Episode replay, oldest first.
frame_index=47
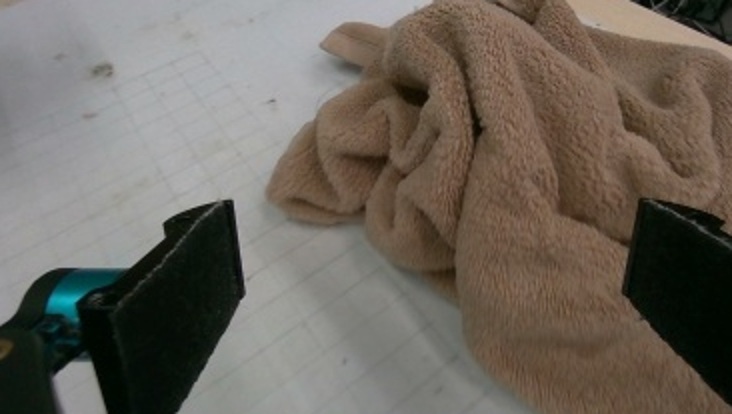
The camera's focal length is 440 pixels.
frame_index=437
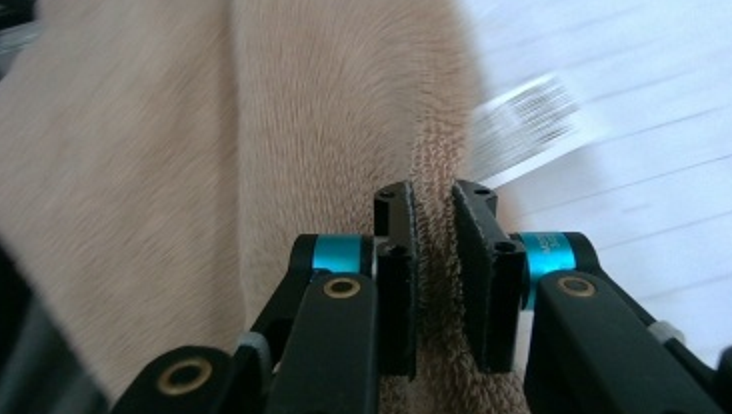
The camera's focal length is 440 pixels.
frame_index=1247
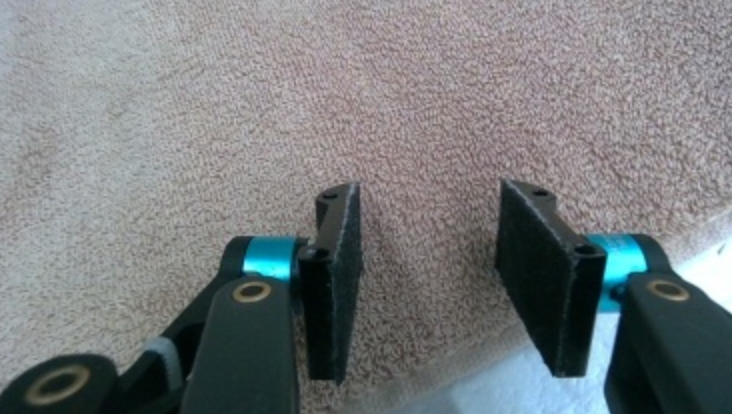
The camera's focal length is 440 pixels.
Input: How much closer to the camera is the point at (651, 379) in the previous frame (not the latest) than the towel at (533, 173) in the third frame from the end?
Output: 11.3 centimeters
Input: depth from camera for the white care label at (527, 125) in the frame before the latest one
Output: 17.1 centimeters
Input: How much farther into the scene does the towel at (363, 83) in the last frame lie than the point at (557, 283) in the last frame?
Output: 6.5 centimeters
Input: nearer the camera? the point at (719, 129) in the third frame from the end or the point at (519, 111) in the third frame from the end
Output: the point at (519, 111) in the third frame from the end
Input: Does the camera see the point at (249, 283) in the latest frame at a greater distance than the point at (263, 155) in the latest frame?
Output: no
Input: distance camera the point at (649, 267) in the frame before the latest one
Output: 13.9 centimeters
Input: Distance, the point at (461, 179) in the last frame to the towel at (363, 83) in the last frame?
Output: 4.5 centimeters
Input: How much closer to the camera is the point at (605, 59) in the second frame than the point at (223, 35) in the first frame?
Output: 19.7 centimeters
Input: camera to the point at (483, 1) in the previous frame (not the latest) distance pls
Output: 20.4 centimeters
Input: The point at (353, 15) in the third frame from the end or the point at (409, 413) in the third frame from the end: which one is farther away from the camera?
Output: the point at (353, 15) in the third frame from the end
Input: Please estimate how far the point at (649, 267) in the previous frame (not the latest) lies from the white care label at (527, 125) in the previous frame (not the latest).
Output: 6.8 centimeters
